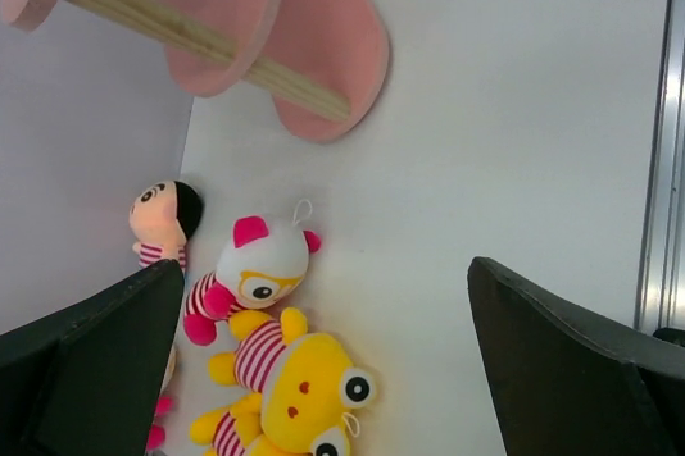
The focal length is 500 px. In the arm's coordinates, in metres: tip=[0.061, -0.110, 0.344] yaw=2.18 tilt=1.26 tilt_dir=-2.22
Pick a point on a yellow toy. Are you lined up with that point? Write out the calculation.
Yellow toy: pixel (305, 387)
Where the gripper would land if it went straight down: (633, 314)
Offset right in the picture ≈ -0.269 m
Offset up in the picture ≈ -0.061 m
Picture right, in the arm's axes = (cos(yaw), sin(yaw)) = (cos(2.18), sin(2.18)) = (-0.572, 0.820)
Picture up, in the arm's axes = (-sin(yaw), cos(yaw)) = (-0.820, -0.572)
Move = offset right · picture right + offset up · picture up = -0.269 · (-0.572, 0.820) + (-0.061) · (-0.820, -0.572) = (0.204, -0.186) m
Target = tip + move = (0.061, -0.110) + (0.204, -0.186) = (0.265, -0.296) m
Distance to move = √(0.204² + (-0.186)²) = 0.276 m
Lined up (within 0.02 m)? 0.276 ≥ 0.02, so no
